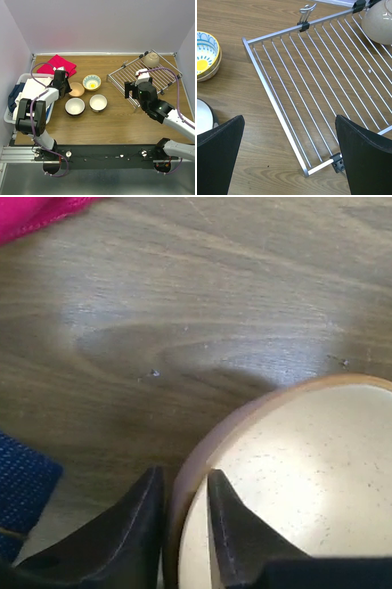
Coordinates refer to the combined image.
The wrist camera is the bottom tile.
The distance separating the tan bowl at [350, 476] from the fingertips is 72 millimetres.
